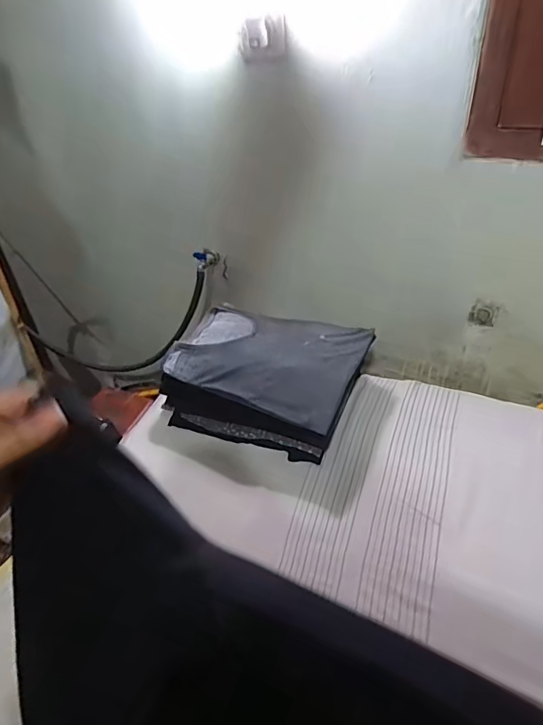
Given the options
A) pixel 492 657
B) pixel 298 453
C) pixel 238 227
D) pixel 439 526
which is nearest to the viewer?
pixel 492 657

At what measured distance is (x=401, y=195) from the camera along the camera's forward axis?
0.87m

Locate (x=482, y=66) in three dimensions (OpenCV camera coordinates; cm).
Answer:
(32.3, -45.3, 71.5)

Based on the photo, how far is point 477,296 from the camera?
3.038 ft

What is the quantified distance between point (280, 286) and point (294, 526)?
0.57 metres

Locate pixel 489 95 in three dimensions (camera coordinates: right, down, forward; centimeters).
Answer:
(34.3, -42.0, 73.3)

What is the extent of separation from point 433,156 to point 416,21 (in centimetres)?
20.0

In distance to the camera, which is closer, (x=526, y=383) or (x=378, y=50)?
(x=378, y=50)

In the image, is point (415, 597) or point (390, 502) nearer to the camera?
point (415, 597)

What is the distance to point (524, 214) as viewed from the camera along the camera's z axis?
80.6 centimetres

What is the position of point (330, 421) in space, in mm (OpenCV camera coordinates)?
(96, 96, 761)

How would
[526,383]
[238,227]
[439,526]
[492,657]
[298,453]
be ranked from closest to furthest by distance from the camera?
[492,657] → [439,526] → [298,453] → [526,383] → [238,227]

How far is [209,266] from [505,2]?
0.76 m

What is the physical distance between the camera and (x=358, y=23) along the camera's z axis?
2.465 ft

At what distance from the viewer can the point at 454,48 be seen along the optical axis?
0.71 metres

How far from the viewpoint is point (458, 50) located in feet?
2.34

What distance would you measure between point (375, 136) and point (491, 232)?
27.2 cm

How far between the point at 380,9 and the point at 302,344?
1.786 ft

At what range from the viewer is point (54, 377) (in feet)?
5.83

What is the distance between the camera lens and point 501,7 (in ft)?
2.18

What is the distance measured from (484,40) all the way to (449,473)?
0.67 m

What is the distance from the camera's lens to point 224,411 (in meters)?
0.89

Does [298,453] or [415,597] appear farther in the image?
[298,453]
